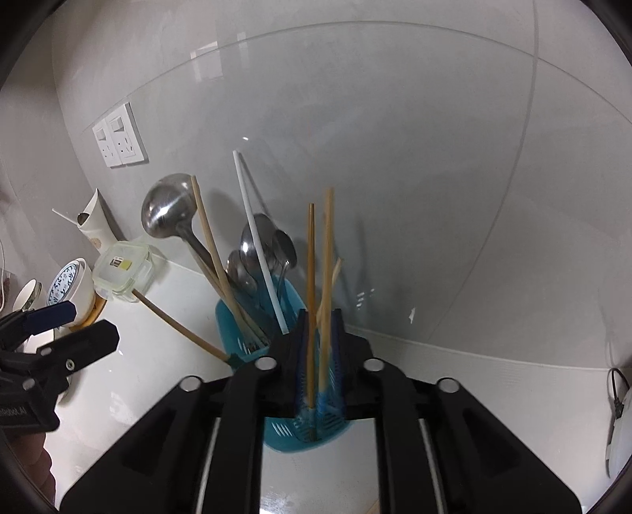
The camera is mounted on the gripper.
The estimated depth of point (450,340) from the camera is 27.6 centimeters.
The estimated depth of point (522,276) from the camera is 16.5 centimeters.
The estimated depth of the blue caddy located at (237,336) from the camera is 22.1 centimeters.
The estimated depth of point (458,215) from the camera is 15.9 centimeters.
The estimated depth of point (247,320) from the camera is 23.0 centimeters.
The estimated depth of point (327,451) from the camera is 22.1 centimeters.
